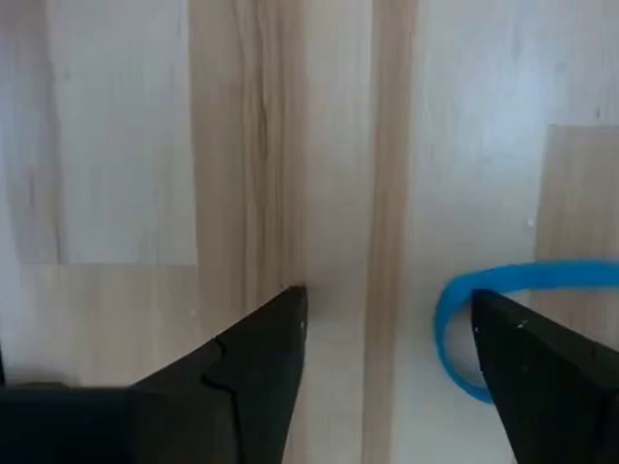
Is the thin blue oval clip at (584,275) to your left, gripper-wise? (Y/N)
N.

